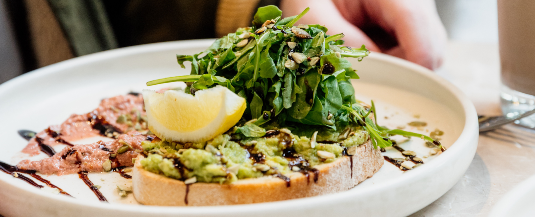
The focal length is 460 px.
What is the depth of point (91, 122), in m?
0.296
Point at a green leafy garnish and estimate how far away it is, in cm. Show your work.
Pixel: (286, 78)
Opposite edges: (176, 56), (431, 140)
Span in pixels = sqrt((431 - 176)^2 + (140 - 56)^2) = 268 px
Real span: about 13.7 cm
Distance = focal length * real span / span in pixels = 460 * 13.7 / 268 = 23.5 cm
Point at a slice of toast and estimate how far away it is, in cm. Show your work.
Pixel: (259, 186)
Opposite edges: (135, 195), (381, 165)
Span in pixels = sqrt((381 - 135)^2 + (195 - 165)^2) = 248 px
Real span: about 11.0 cm
Distance = focal length * real span / span in pixels = 460 * 11.0 / 248 = 20.4 cm
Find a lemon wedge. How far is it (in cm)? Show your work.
Pixel: (192, 113)
Opposite edges: (147, 116), (244, 110)
Span in pixels = sqrt((244 - 147)^2 + (116 - 110)^2) = 97 px
Real span: about 4.5 cm
Distance = focal length * real span / span in pixels = 460 * 4.5 / 97 = 21.3 cm
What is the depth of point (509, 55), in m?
0.292
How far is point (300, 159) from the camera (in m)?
0.211
